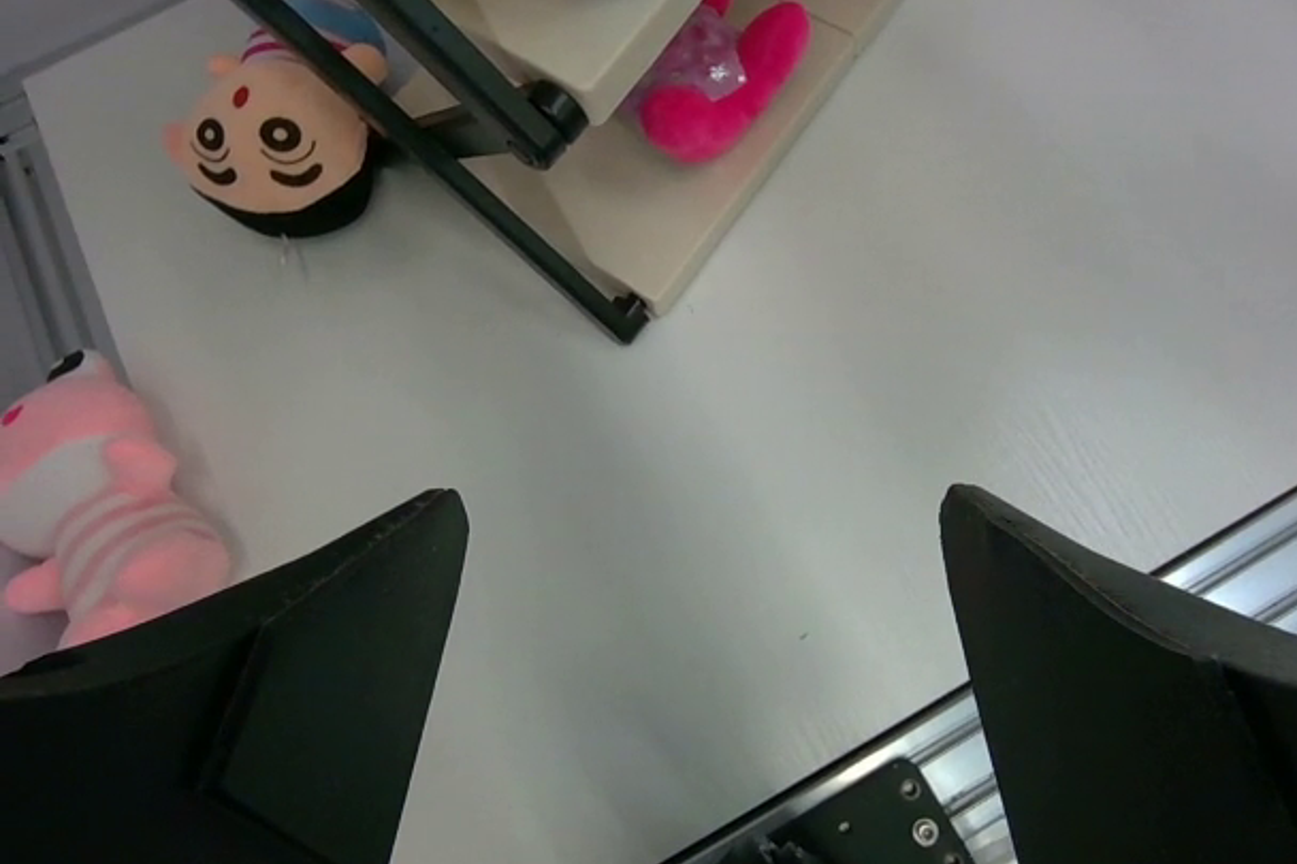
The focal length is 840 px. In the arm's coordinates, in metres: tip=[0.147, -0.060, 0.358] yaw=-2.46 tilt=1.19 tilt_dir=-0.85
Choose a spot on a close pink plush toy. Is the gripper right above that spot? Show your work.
Close pink plush toy: pixel (124, 551)
Spot straight below the gripper: (758, 623)
Gap right in the picture ~ -0.340 m
Gap up in the picture ~ 0.032 m
Picture right, in the arm's axes = (cos(yaw), sin(yaw)) = (cos(-2.46), sin(-2.46)) = (-0.777, -0.630)
Picture up, in the arm's axes = (-sin(yaw), cos(yaw)) = (0.630, -0.777)
Move = gap right * picture right + gap up * picture up = -0.340 * (-0.777, -0.630) + 0.032 * (0.630, -0.777) = (0.284, 0.189) m
Goal = tip + move = (0.147, -0.060) + (0.284, 0.189) = (0.431, 0.129) m
Distance to move = sqrt(0.284**2 + 0.189**2) = 0.341 m
Lined up (within 0.02 m)? 0.341 >= 0.02, so no
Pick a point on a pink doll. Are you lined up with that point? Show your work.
Pink doll: pixel (717, 75)
Spot straight below the gripper: (758, 623)
Gap right in the picture ~ -0.015 m
Gap up in the picture ~ 0.298 m
Picture right, in the arm's axes = (cos(yaw), sin(yaw)) = (cos(-2.46), sin(-2.46)) = (-0.777, -0.630)
Picture up, in the arm's axes = (-sin(yaw), cos(yaw)) = (0.630, -0.777)
Move = gap right * picture right + gap up * picture up = -0.015 * (-0.777, -0.630) + 0.298 * (0.630, -0.777) = (0.199, -0.222) m
Goal = tip + move = (0.147, -0.060) + (0.199, -0.222) = (0.346, -0.282) m
Distance to move = sqrt(0.199**2 + (-0.222)**2) = 0.298 m
Lined up (within 0.02 m)? 0.298 >= 0.02, so no
